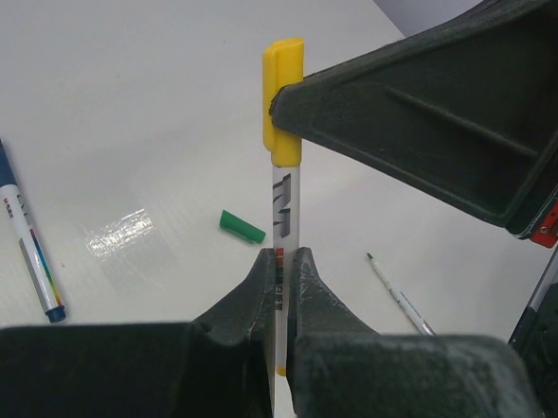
the pen at <11, 198> separation from fingertips (inches) = 8.5
lens-to-green cap at <230, 223> distance (inches) = 12.1
the yellow cap at <282, 58> distance (gripper tips) (inches) = 3.0
the green cap at <230, 223> horizontal side vs hand = left
